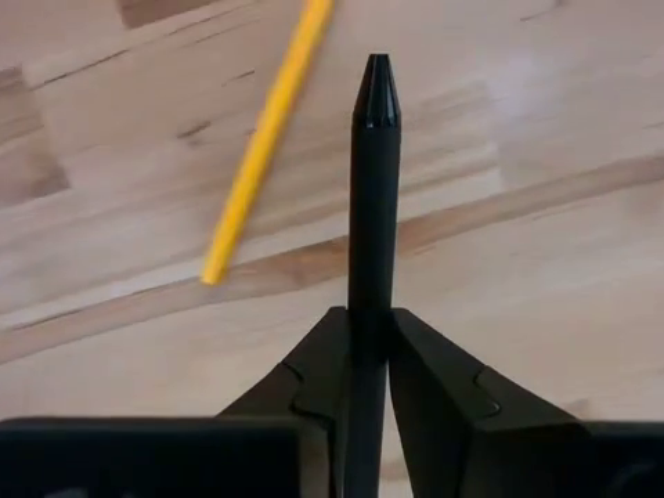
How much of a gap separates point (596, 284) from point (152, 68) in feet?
0.59

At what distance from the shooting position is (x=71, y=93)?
15.4 cm

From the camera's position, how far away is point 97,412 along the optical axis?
18.7 centimetres

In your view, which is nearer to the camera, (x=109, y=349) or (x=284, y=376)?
(x=284, y=376)

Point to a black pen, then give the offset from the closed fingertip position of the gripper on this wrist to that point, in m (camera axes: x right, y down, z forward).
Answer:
(372,195), offset (-0.003, -0.031, -0.018)

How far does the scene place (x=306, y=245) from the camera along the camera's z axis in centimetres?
16.7

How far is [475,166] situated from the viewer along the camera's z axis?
0.16 meters

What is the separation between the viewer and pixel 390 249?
96mm

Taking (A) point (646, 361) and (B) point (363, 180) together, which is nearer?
(B) point (363, 180)

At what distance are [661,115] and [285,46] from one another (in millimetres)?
132

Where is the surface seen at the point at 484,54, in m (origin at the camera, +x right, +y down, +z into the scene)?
(0.051, -0.065, 0.149)

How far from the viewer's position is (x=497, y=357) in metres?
0.18

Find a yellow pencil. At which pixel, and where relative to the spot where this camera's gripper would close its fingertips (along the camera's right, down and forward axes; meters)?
[264,139], offset (-0.034, -0.058, 0.046)

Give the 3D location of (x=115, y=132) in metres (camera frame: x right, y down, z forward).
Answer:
(-0.076, -0.041, 0.157)

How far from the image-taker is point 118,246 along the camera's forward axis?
0.552 ft

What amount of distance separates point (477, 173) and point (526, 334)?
0.07 meters

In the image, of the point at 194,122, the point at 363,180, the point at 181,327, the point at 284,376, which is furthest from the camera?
the point at 181,327

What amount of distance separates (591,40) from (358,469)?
0.15 meters

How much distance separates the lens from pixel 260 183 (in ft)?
0.53
